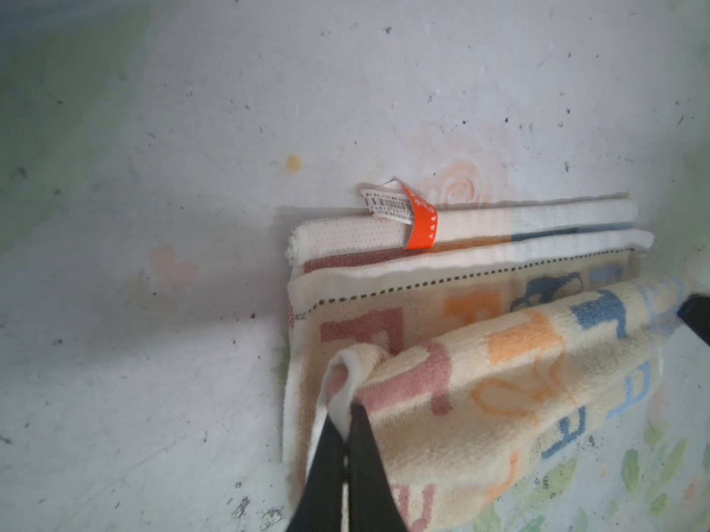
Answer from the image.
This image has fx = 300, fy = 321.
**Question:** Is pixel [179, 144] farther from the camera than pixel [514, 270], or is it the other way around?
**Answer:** pixel [514, 270]

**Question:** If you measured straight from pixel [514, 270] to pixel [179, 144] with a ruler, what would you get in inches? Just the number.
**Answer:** 7

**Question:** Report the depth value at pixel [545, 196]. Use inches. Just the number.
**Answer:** 7

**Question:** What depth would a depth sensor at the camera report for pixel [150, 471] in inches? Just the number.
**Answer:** 5

